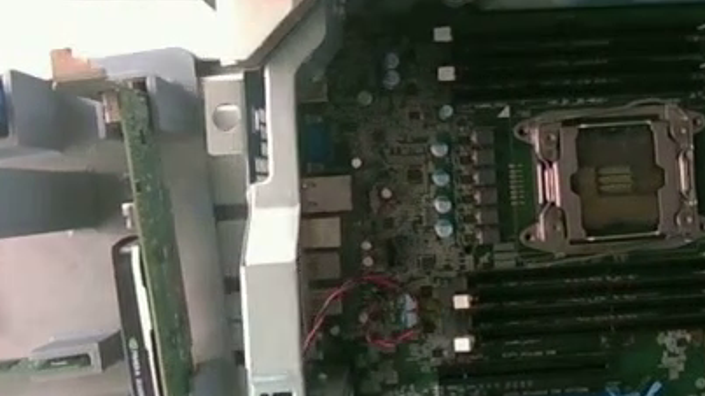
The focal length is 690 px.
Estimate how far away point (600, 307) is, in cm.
36.0
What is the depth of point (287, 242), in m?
0.214
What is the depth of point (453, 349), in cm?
34.4
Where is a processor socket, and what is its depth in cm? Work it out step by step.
Location: (616, 179)
Opposite edges: (538, 183), (694, 175)
Apparent span = √((694 - 538)² + (183 - 175)²) = 156 px
True span ≈ 8.3 cm
Distance from the camera = focal length · true span / apparent span = 690 · 8.3 / 156 = 36.7 cm
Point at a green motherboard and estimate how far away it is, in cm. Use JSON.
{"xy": [492, 156], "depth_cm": 35.7}
